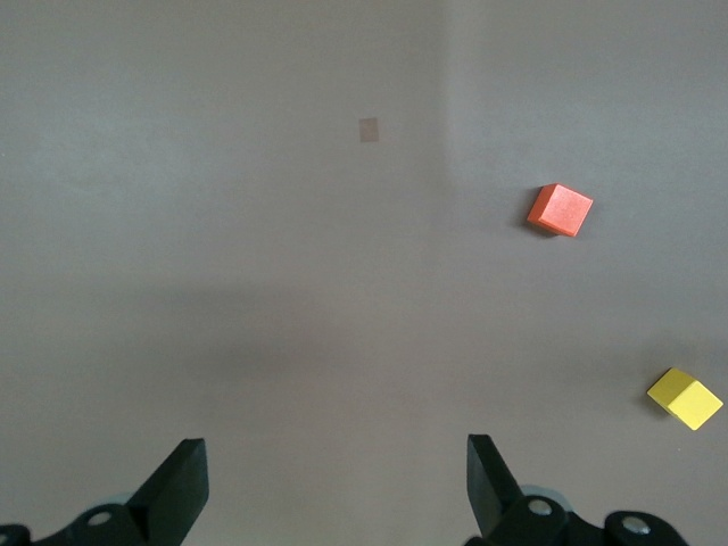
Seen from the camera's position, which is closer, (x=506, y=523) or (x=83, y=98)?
(x=506, y=523)

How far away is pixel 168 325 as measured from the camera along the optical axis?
0.61m

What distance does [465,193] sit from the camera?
0.57m

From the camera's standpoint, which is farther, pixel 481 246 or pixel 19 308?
pixel 19 308

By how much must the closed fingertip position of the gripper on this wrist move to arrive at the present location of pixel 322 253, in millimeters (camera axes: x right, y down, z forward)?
(-49, -95, 420)

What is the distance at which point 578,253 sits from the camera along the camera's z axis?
0.57m

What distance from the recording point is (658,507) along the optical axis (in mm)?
615

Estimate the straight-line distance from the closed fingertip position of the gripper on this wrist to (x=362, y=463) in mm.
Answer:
502

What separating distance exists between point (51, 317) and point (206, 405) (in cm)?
24.8

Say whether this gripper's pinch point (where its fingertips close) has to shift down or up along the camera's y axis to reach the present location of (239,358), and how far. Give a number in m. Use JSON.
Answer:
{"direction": "down", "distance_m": 0.050}

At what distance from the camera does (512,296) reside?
582 millimetres

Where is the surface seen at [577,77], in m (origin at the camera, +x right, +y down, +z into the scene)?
(0.259, -0.247, 0.540)

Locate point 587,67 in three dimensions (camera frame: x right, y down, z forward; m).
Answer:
(0.270, -0.259, 0.537)

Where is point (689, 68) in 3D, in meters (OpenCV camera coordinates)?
(0.392, -0.255, 0.533)

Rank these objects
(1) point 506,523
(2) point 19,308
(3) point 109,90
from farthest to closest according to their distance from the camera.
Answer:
(2) point 19,308 > (3) point 109,90 > (1) point 506,523

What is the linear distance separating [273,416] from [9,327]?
15.50 inches

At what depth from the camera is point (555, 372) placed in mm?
594

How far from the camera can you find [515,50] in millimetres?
538

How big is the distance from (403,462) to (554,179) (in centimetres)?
43.4

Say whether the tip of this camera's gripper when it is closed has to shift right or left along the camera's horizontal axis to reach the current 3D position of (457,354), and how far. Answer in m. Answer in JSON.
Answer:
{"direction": "right", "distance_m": 0.132}

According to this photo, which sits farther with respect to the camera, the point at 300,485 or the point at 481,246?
the point at 300,485

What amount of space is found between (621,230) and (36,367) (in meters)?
0.82

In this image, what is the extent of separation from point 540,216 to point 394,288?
0.662 ft

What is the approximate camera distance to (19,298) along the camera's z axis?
0.61 m

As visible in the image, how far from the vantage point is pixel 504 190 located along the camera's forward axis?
563 millimetres

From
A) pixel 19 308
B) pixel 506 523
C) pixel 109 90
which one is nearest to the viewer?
pixel 506 523

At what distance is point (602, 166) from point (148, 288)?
0.62m
